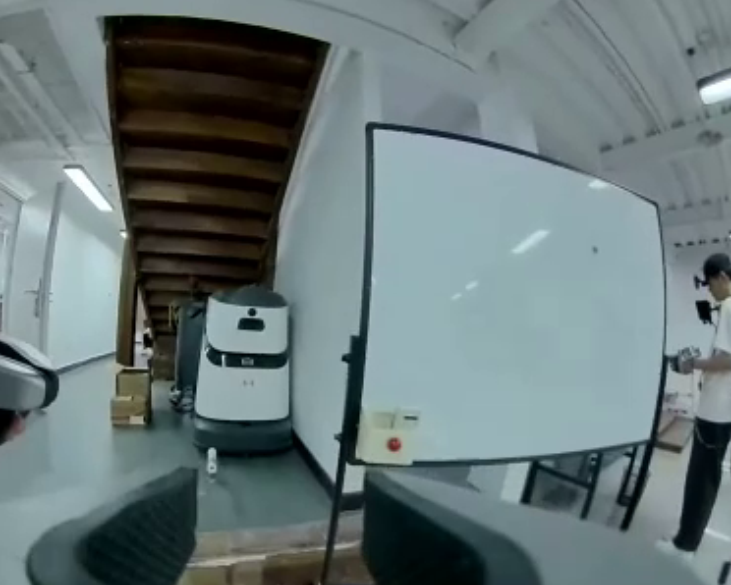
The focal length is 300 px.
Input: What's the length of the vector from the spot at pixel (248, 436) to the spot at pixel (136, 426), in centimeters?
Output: Around 98.1 centimeters, point to point.
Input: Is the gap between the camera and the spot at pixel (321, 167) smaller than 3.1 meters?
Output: yes
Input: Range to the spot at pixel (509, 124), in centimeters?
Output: 170.4 centimeters or so.
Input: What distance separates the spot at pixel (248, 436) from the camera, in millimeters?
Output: Its depth is about 1574 millimeters.
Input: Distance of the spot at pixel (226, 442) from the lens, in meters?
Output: I'd estimate 1.495 meters.
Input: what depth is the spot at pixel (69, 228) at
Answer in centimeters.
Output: I'd say 258.5 centimeters.
